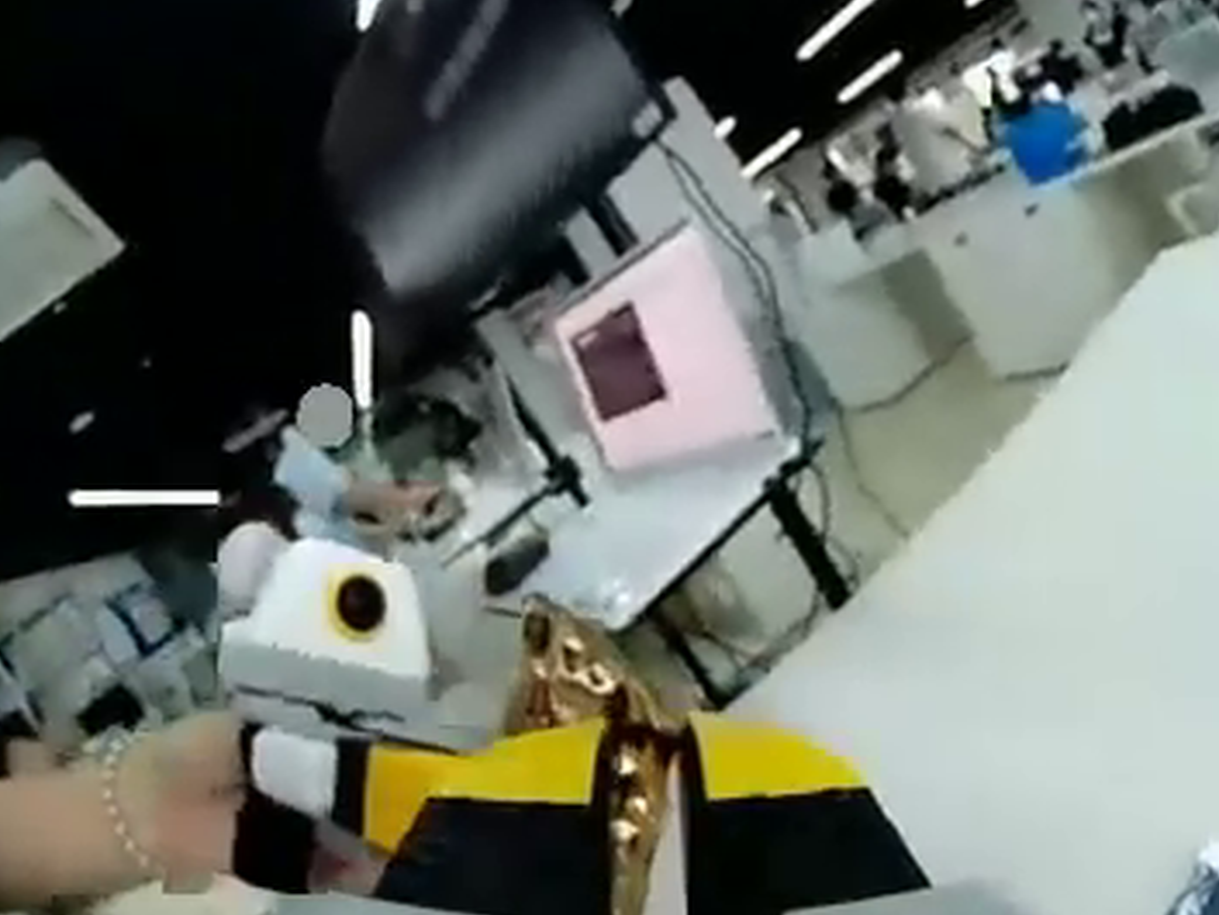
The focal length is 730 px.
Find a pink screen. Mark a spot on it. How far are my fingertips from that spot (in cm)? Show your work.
Where the fingertips would meet: at (709, 699), depth ≈ 12.8 cm
Pink screen: at (647, 353), depth ≈ 80.9 cm
Ahead = object depth − fingertip depth = 80.9 − 12.8 = 68.1 cm
Right of the fingertips ≈ -1.2 cm
Down from the fingertips ≈ -10.7 cm
Straight-line distance = √(ahead² + right² + down²) = √(68.1² + (-1.2)² + (-10.7)²) = 68.9 cm
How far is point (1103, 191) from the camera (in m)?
2.184
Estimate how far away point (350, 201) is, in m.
1.005
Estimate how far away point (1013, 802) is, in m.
0.308
